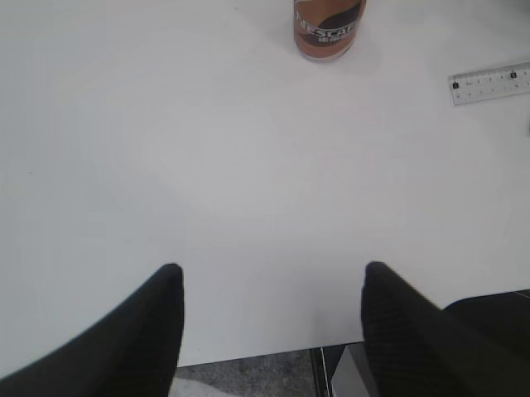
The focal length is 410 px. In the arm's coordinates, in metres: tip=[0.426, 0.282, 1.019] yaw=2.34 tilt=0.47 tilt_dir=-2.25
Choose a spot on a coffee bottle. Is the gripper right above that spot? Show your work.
Coffee bottle: at (326, 24)
Where the gripper would land: (286, 248)
Error right in the picture ≈ 0.032 m
Error up in the picture ≈ 0.175 m
Picture right, in the arm's axes = (cos(yaw), sin(yaw)) = (cos(2.34), sin(2.34)) = (-0.696, 0.718)
Picture up, in the arm's axes = (-sin(yaw), cos(yaw)) = (-0.718, -0.696)
Move = error right · picture right + error up · picture up = 0.032 · (-0.696, 0.718) + 0.175 · (-0.718, -0.696) = (-0.148, -0.099) m
New position = tip + move = (0.426, 0.282) + (-0.148, -0.099) = (0.278, 0.183) m
Distance to move = √((-0.148)² + (-0.099)²) = 0.178 m
Lined up (within 0.02 m)? 0.178 ≥ 0.02, so no
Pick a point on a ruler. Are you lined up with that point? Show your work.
Ruler: at (503, 82)
Where the gripper would land: (286, 248)
Error right in the picture ≈ 0.197 m
Error up in the picture ≈ 0.153 m
Picture right, in the arm's axes = (cos(yaw), sin(yaw)) = (cos(2.34), sin(2.34)) = (-0.696, 0.718)
Picture up, in the arm's axes = (-sin(yaw), cos(yaw)) = (-0.718, -0.696)
Move = error right · picture right + error up · picture up = 0.197 · (-0.696, 0.718) + 0.153 · (-0.718, -0.696) = (-0.247, 0.035) m
New position = tip + move = (0.426, 0.282) + (-0.247, 0.035) = (0.179, 0.317) m
Distance to move = √((-0.247)² + 0.035²) = 0.249 m
Lined up (within 0.02 m)? 0.249 ≥ 0.02, so no
